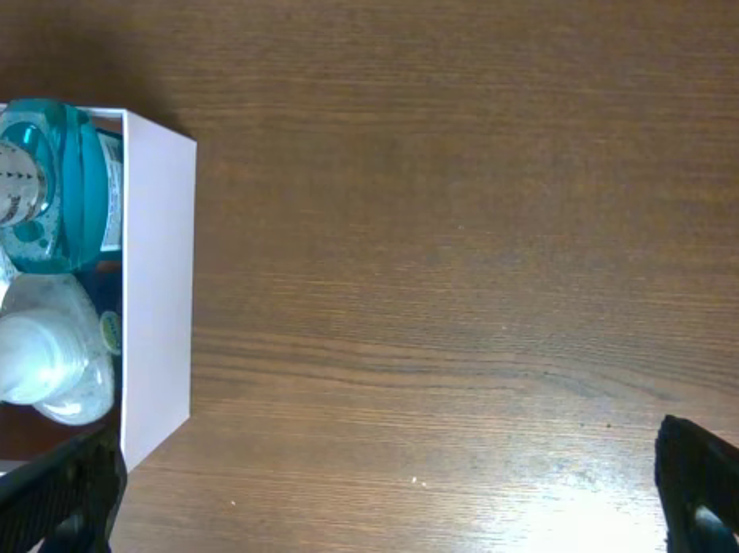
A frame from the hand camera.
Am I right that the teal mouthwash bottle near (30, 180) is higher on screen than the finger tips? yes
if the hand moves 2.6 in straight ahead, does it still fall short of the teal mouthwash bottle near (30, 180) yes
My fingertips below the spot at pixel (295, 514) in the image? no
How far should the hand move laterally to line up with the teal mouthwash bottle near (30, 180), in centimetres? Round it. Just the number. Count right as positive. -14
